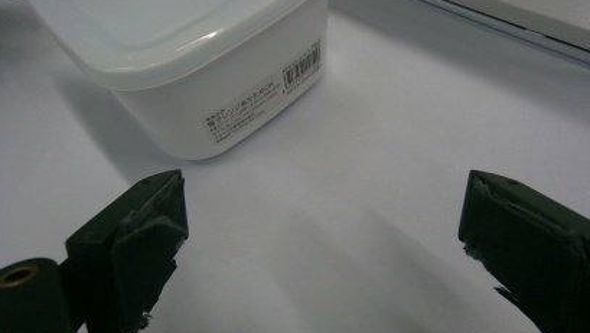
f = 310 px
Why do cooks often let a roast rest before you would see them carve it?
Resting lets the juices settle back into the meat, so less runs out when it is cut.

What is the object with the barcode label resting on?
a white tabletop

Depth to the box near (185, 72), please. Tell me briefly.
In this image, the depth of the box near (185, 72) is roughly 10.6 cm.

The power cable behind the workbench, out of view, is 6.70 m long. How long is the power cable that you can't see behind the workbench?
The power cable is 6.70 m long.

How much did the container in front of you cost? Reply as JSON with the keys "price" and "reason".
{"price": null, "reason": "I can't tell from the photo what the container cost."}

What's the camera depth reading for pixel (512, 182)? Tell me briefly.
The distance from the camera to pixel (512, 182) is 7.8 cm.

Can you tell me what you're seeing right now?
I see a white lidded plastic container with a printed label on a white surface, with my two dark gripper fingers at the sides and the edge of a pale object at the top right.

